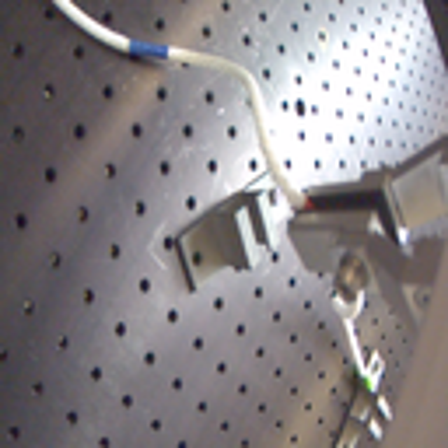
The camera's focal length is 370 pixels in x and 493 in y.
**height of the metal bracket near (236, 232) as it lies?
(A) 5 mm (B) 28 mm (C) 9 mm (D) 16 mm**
B

